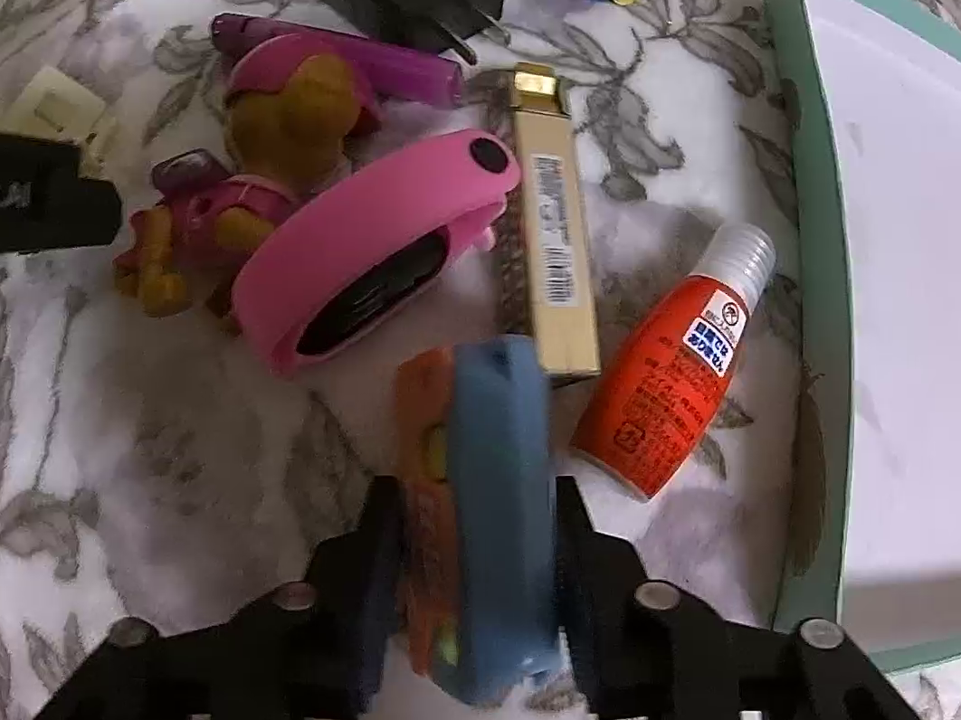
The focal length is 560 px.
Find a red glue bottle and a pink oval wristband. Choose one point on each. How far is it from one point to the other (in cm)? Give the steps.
Red glue bottle: at (659, 396), depth ~ 11.3 cm
Pink oval wristband: at (382, 232), depth ~ 8.9 cm
Gap in the image plane ~ 6.2 cm
Depth gap = 11.3 - 8.9 = 2.4 cm
Total distance = sqrt(gap in the image plane**2 + depth gap**2) = sqrt(6.2**2 + 2.4**2) = 6.6 cm
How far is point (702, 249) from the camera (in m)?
0.141
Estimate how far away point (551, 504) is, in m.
0.095
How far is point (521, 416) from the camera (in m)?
0.095
